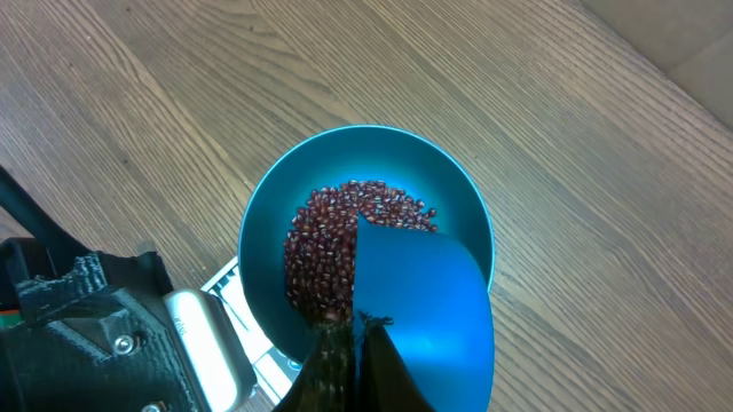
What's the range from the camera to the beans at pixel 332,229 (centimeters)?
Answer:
29.1
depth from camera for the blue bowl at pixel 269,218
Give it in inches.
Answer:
10.8
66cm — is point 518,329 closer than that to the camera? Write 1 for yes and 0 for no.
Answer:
1
